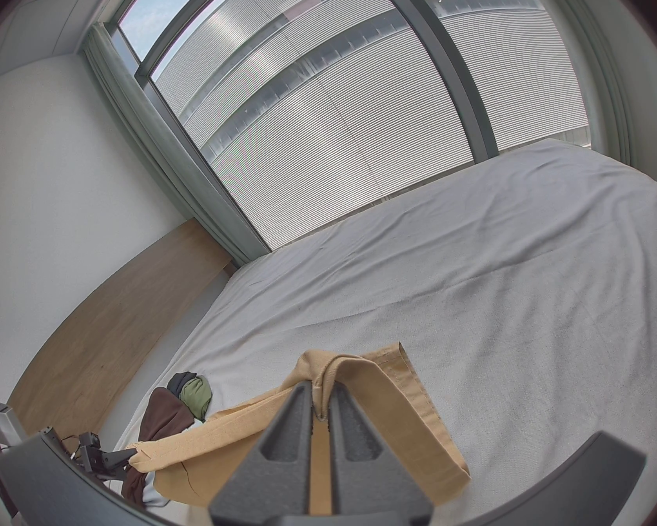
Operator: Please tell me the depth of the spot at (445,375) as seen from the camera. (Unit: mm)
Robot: 230 mm
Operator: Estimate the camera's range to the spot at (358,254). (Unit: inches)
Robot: 25.0 in
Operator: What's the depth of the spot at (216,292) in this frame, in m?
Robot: 1.148 m
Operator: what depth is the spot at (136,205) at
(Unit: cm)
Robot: 90.3 cm
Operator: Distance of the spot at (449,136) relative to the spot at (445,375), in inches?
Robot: 42.9 in
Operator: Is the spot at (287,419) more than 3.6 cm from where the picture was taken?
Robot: yes
